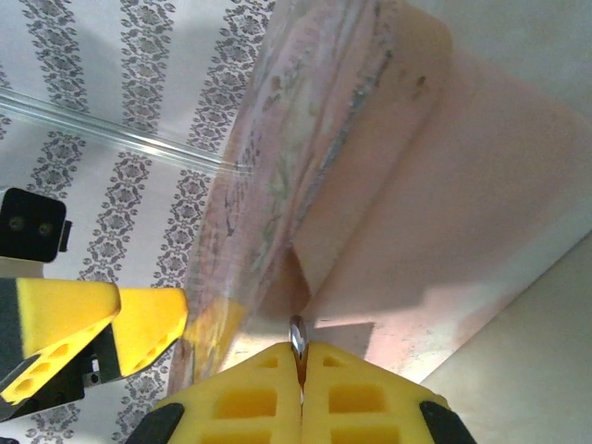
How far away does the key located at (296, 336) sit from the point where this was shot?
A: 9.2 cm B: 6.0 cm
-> A
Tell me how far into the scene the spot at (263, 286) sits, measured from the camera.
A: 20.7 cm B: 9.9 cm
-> B
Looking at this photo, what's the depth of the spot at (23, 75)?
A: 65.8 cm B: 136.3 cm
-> A
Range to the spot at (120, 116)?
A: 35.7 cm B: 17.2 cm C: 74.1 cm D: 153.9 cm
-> C
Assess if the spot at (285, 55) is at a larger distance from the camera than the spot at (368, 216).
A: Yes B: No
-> A
